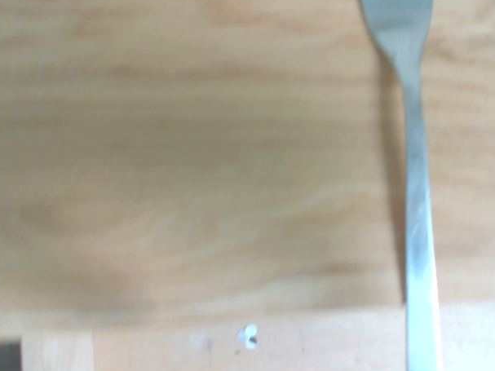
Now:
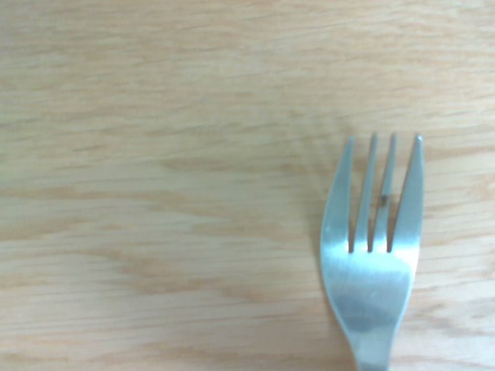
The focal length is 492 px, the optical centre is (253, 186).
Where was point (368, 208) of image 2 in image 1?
out of view
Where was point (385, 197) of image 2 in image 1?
out of view
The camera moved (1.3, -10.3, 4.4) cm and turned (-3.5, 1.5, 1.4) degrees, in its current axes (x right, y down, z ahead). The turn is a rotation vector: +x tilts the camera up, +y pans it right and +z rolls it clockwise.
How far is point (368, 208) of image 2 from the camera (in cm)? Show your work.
In image 1: out of view, so can't triangulate
Estimated depth ≈ 14.4 cm
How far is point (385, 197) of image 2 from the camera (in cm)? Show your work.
In image 1: out of view, so can't triangulate
Estimated depth ≈ 14.4 cm
